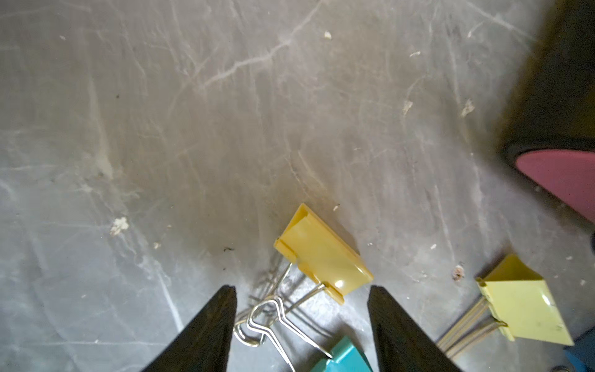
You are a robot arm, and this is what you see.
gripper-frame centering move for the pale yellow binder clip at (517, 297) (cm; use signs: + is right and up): [+14.6, -3.9]
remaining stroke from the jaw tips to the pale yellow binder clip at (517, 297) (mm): 27
